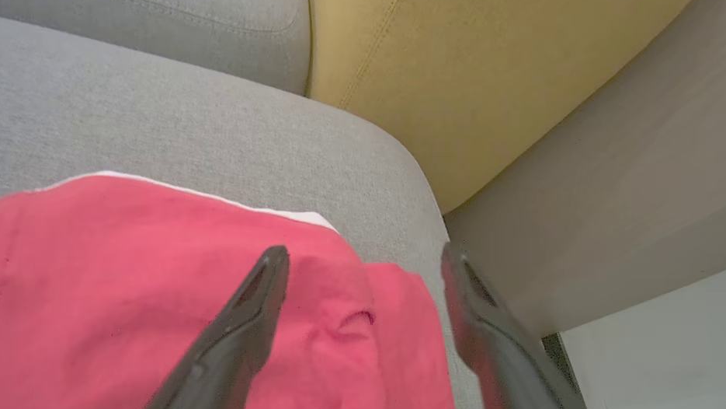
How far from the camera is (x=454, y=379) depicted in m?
0.243

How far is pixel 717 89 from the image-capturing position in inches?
14.53

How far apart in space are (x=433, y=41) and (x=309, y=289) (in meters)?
0.287

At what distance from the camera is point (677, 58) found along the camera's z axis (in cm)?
40.1

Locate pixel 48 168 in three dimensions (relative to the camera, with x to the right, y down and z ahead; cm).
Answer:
(-17.4, -2.0, 20.8)

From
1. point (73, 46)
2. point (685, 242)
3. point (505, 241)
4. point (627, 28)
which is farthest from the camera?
point (505, 241)

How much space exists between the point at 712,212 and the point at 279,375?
443mm

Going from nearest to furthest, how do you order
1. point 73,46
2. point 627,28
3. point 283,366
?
1. point 283,366
2. point 73,46
3. point 627,28

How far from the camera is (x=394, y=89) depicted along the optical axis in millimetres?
418

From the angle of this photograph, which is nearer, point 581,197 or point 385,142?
point 385,142

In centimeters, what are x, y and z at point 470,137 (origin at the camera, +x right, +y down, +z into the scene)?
(13.4, -8.3, 48.5)

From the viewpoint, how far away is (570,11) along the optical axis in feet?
1.198

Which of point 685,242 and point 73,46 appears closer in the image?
point 73,46

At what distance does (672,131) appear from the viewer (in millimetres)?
402

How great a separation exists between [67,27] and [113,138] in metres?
0.203

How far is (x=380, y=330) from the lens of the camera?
0.212m

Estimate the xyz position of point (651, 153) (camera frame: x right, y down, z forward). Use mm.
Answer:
(317, -56, 422)

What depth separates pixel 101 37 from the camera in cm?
36.3

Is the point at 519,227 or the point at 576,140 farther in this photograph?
the point at 519,227

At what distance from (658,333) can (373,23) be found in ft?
2.168

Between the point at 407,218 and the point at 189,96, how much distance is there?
202mm

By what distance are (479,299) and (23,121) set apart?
27.1 cm

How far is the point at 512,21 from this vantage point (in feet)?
1.197
